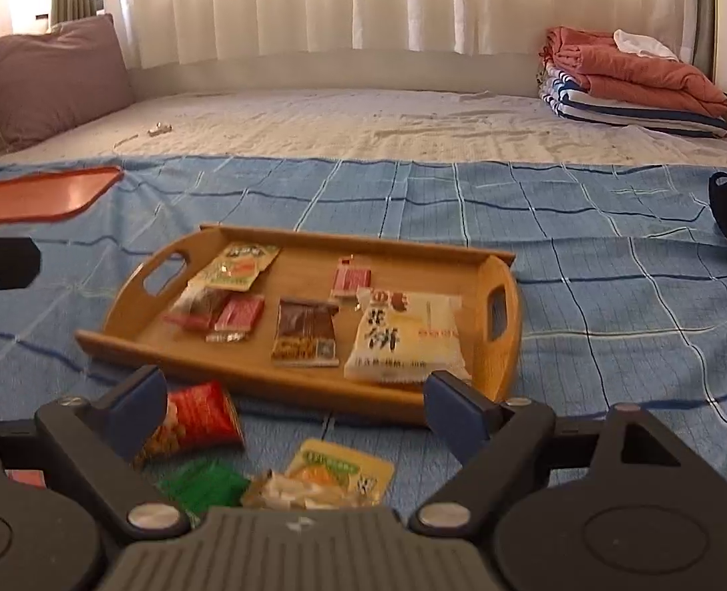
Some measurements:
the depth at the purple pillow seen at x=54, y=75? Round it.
Close to 127 centimetres.
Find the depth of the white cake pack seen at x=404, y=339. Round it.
About 39 centimetres from the camera.
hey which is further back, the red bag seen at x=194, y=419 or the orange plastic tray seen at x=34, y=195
It would be the orange plastic tray.
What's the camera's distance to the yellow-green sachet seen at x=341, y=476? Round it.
31 centimetres from the camera.
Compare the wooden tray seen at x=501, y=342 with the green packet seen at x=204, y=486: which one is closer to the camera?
It looks like the green packet is nearer.
